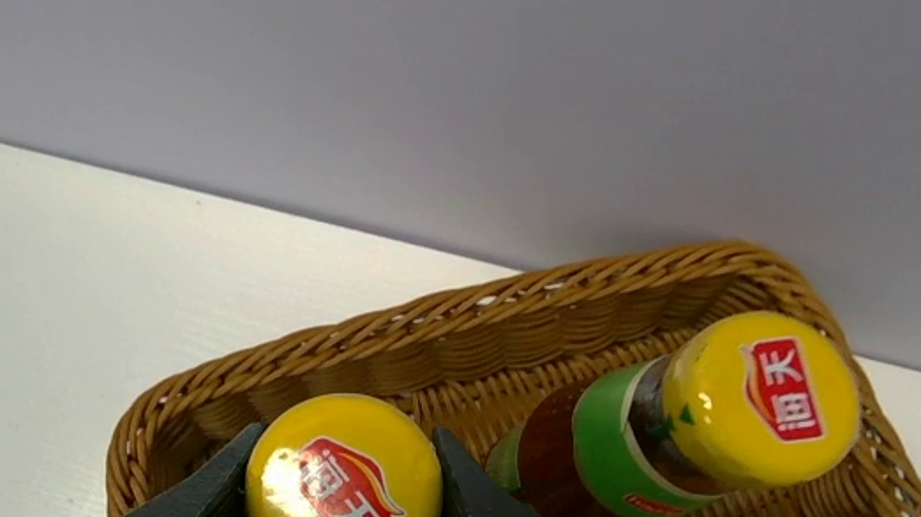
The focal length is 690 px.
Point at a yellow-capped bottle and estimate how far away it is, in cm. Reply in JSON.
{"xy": [620, 454], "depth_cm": 16.3}
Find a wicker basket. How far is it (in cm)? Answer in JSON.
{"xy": [468, 339], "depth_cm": 29.1}
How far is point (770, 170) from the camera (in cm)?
24.7
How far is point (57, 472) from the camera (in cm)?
31.7
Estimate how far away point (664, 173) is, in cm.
26.5
